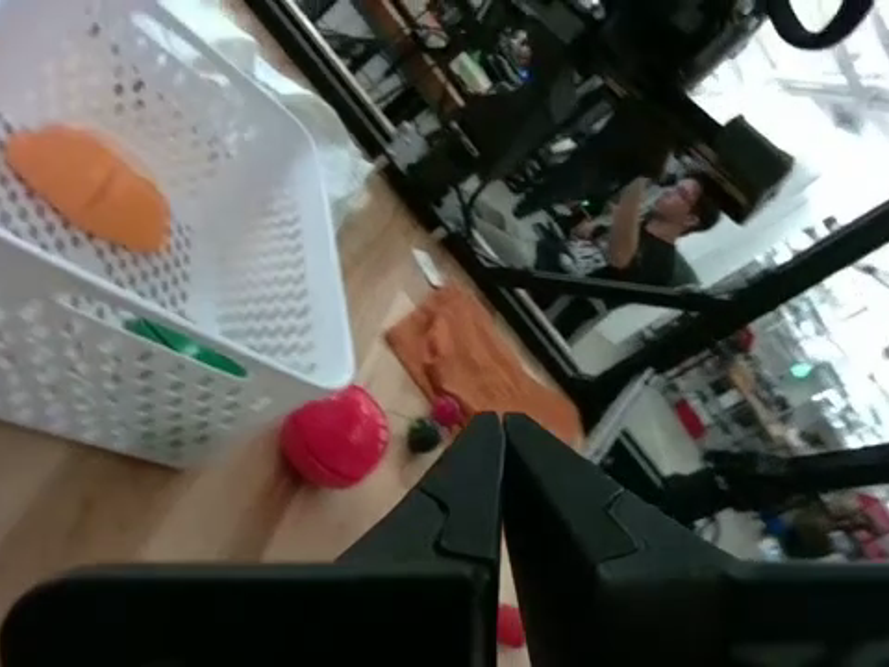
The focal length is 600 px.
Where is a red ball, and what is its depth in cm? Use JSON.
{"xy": [334, 434], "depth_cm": 29.7}
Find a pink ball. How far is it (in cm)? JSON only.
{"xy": [445, 408], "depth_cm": 47.1}
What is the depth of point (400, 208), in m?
0.703
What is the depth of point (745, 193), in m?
0.287
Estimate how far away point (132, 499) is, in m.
0.227
